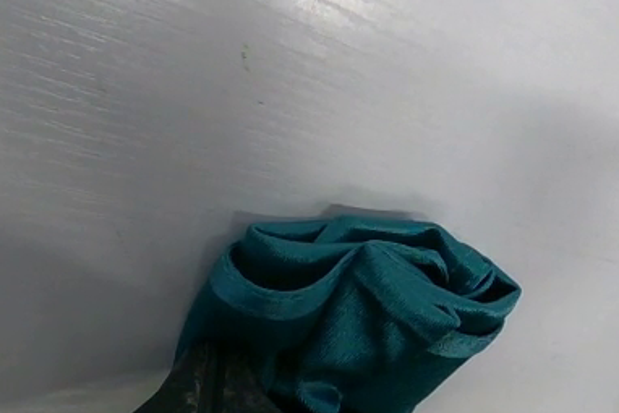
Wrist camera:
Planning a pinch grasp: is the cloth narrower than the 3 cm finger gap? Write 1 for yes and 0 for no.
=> 0
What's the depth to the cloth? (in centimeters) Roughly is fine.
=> The distance from the camera to the cloth is 14 cm.
